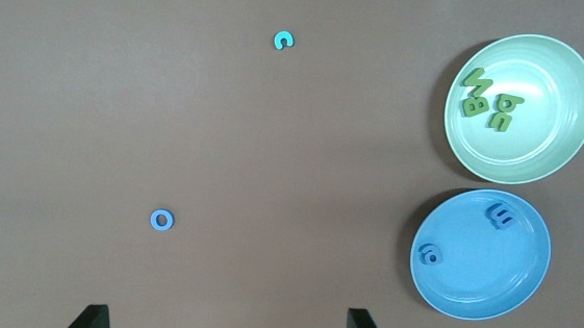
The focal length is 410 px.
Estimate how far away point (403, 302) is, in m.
0.615
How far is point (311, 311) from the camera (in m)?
0.622
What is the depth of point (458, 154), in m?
0.544
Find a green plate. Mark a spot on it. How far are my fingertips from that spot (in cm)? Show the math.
Where the fingertips would meet: pixel (228, 327), depth ≈ 16.4 cm
Green plate: pixel (515, 98), depth ≈ 54.7 cm
Ahead = object depth − fingertip depth = 54.7 − 16.4 = 38.3 cm
Right of the fingertips ≈ 36.8 cm
Down from the fingertips ≈ -16.7 cm
Distance = √(ahead² + right² + down²) = √(38.3² + 36.8² + (-16.7)²) = 55.7 cm
